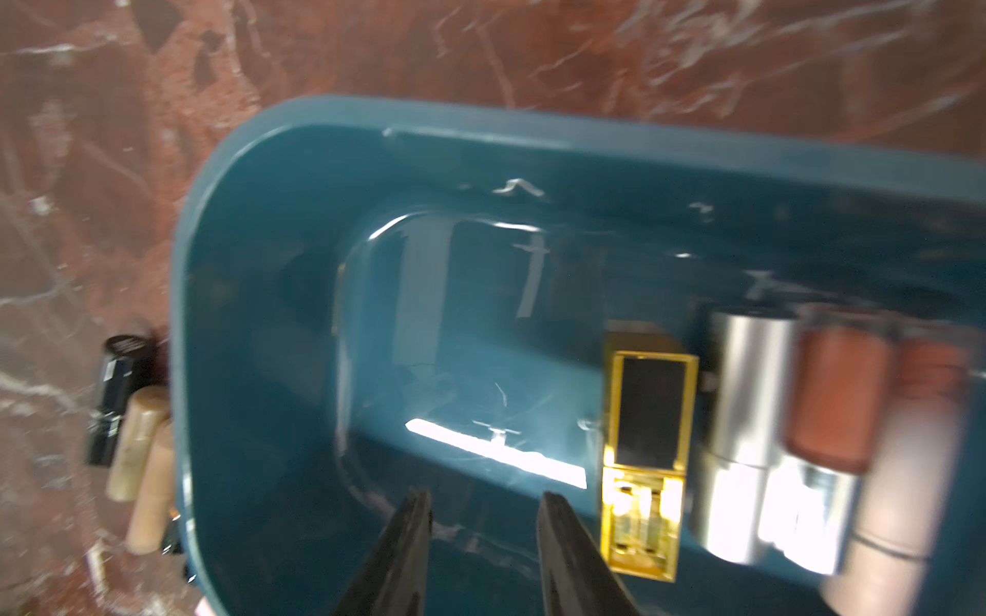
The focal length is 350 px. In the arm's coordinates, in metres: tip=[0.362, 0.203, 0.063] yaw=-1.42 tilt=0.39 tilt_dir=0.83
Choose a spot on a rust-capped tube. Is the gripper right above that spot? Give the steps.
Rust-capped tube: pixel (838, 399)
Where the gripper would land: (514, 418)
Error right in the image: about 0.096 m
Error up in the image: about 0.026 m
Image right, in the arm's axes = (cos(yaw), sin(yaw)) = (cos(-1.42), sin(-1.42)) = (0.150, -0.989)
Image up, in the arm's axes = (-sin(yaw), cos(yaw)) = (0.989, 0.150)
Move = error right * image right + error up * image up = 0.096 * (0.150, -0.989) + 0.026 * (0.989, 0.150) = (0.040, -0.091) m
Target = tip + move = (0.362, 0.203) + (0.040, -0.091) = (0.402, 0.112) m
Distance to move = sqrt(0.040^2 + (-0.091)^2) = 0.099 m
Lined up (within 0.02 m)? 0.099 >= 0.02, so no
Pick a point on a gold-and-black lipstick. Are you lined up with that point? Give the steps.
Gold-and-black lipstick: pixel (646, 453)
Where the gripper would land: (514, 418)
Error right in the image: about 0.046 m
Error up in the image: about 0.005 m (as if seen from straight overhead; perspective puts the point's pixel below the landing spot)
Image right, in the arm's axes = (cos(yaw), sin(yaw)) = (cos(-1.42), sin(-1.42)) = (0.150, -0.989)
Image up, in the arm's axes = (-sin(yaw), cos(yaw)) = (0.989, 0.150)
Move = error right * image right + error up * image up = 0.046 * (0.150, -0.989) + 0.005 * (0.989, 0.150) = (0.012, -0.045) m
Target = tip + move = (0.362, 0.203) + (0.012, -0.045) = (0.374, 0.158) m
Distance to move = sqrt(0.012^2 + (-0.045)^2) = 0.047 m
Lined up (within 0.02 m)? 0.047 >= 0.02, so no
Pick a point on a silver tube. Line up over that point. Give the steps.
Silver tube: pixel (746, 383)
Where the gripper would land: (514, 418)
Error right in the image: about 0.072 m
Error up in the image: about 0.028 m
Image right, in the arm's axes = (cos(yaw), sin(yaw)) = (cos(-1.42), sin(-1.42)) = (0.150, -0.989)
Image up, in the arm's axes = (-sin(yaw), cos(yaw)) = (0.989, 0.150)
Move = error right * image right + error up * image up = 0.072 * (0.150, -0.989) + 0.028 * (0.989, 0.150) = (0.038, -0.067) m
Target = tip + move = (0.362, 0.203) + (0.038, -0.067) = (0.400, 0.136) m
Distance to move = sqrt(0.038^2 + (-0.067)^2) = 0.077 m
Lined up before moving (within 0.02 m)? 0.077 >= 0.02, so no
